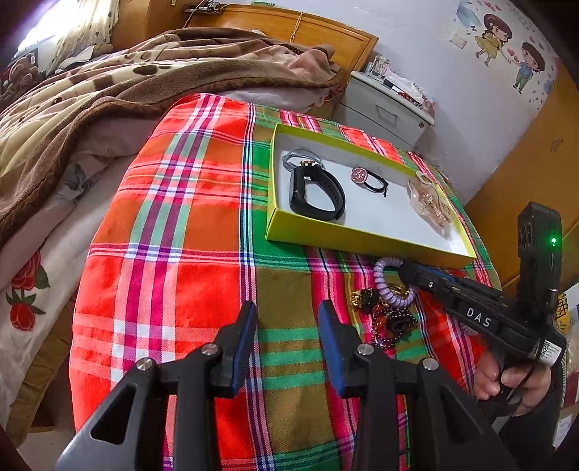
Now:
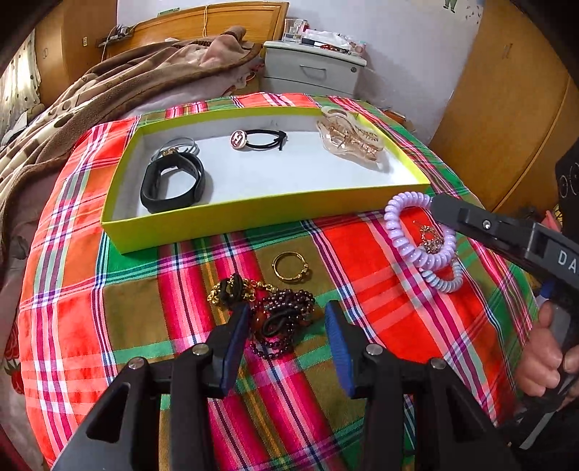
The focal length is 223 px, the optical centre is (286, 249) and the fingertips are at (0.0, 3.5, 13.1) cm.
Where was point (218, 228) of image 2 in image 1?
[349, 247]
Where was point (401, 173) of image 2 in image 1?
[458, 244]
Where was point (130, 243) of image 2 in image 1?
[283, 234]
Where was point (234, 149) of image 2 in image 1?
[353, 182]
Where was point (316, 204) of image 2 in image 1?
[409, 252]
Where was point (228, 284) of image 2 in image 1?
[365, 294]
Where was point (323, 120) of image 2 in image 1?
[414, 182]
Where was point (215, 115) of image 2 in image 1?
[337, 143]
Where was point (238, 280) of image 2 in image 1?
[376, 293]
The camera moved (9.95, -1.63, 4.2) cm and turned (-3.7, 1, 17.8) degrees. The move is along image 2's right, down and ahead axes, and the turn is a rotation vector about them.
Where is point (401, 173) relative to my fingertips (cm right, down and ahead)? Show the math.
In image 1: (458, 244)
Lens distortion: too large to triangulate
Depth by eye ≈ 21.1 cm
Right of the camera ≈ 12.7 cm
Down from the camera ≈ -8.3 cm
From the fingertips = (right, down, depth) − fingertips = (12.7, -8.3, 21.1) − (0.0, 3.5, 13.1) = (12.7, -11.8, 8.0) cm
Between the fingers? no
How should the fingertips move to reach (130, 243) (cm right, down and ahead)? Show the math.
In image 1: (283, 234)
Lens distortion: too large to triangulate
Depth by eye ≈ 12.5 cm
Right of the camera ≈ -10.6 cm
Down from the camera ≈ -0.4 cm
From the fingertips = (right, down, depth) − fingertips = (-10.6, -0.4, 12.5) − (0.0, 3.5, 13.1) = (-10.6, -3.9, -0.6) cm
Between the fingers? no
